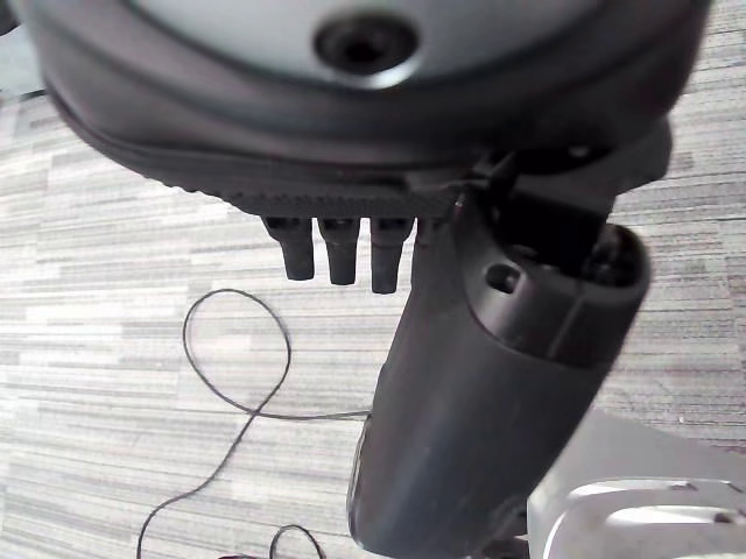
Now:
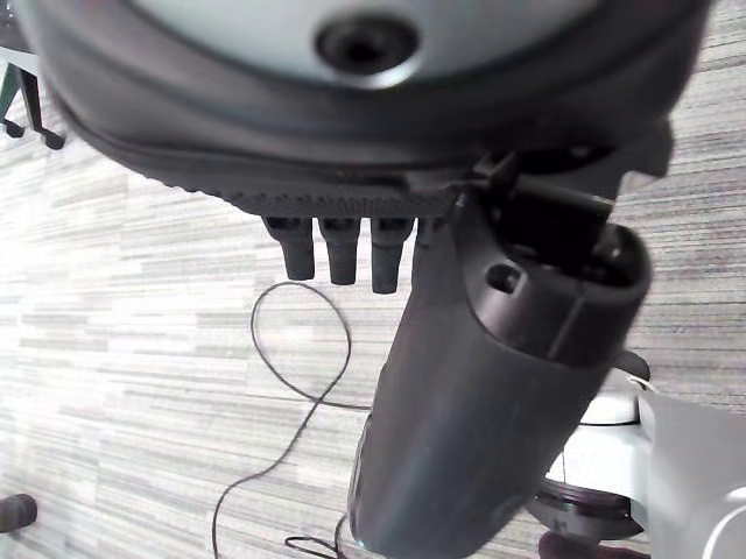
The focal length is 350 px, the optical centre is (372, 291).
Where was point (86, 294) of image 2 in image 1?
hidden
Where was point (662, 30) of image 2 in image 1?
on the gripper
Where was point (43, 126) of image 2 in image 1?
hidden
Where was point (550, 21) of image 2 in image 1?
on the gripper
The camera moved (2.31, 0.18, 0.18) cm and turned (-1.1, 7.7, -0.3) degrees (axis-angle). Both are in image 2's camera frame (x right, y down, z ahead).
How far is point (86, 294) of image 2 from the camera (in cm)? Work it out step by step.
Match in image 1: hidden, so can't triangulate
Estimated depth ≈ 52.0 cm
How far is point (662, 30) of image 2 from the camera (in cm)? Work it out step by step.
Match in image 1: it moves with the camera, so can't triangulate
Estimated depth ≈ 4.4 cm
